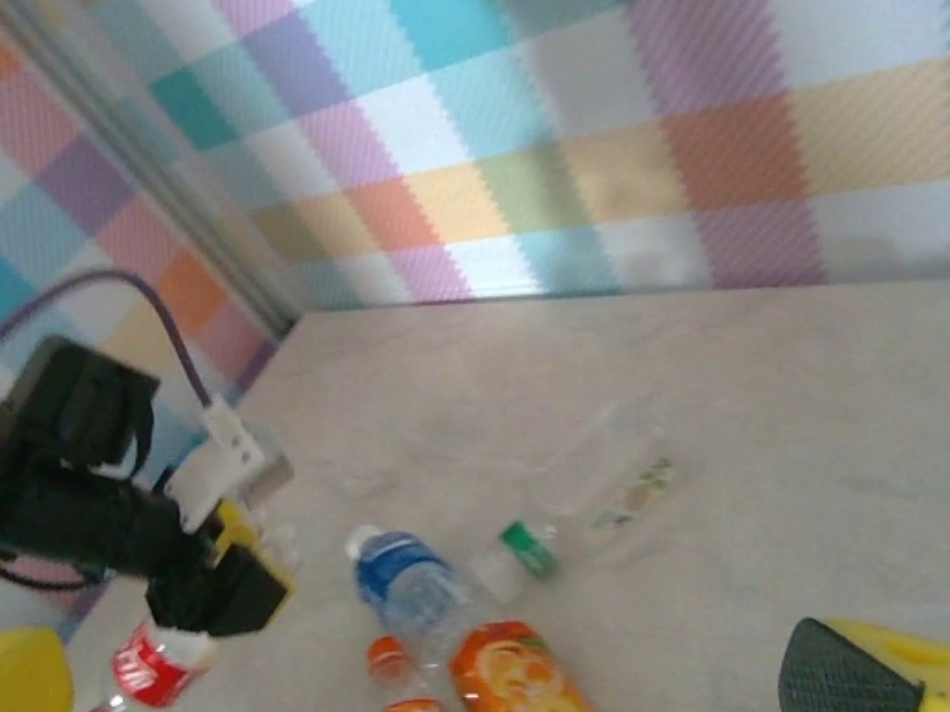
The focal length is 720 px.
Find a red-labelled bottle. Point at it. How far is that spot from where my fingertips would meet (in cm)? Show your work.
Where the fingertips would meet: at (425, 661), depth ≈ 9.3 cm
Red-labelled bottle: at (167, 663), depth ≈ 51.8 cm
Ahead = object depth − fingertip depth = 51.8 − 9.3 = 42.5 cm
Right of the fingertips ≈ -18.0 cm
Down from the fingertips ≈ 16.2 cm
Total distance = √(ahead² + right² + down²) = √(42.5² + (-18.0)² + 16.2²) = 48.9 cm
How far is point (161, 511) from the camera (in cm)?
43.8
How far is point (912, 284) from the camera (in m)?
0.524
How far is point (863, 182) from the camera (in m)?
0.498
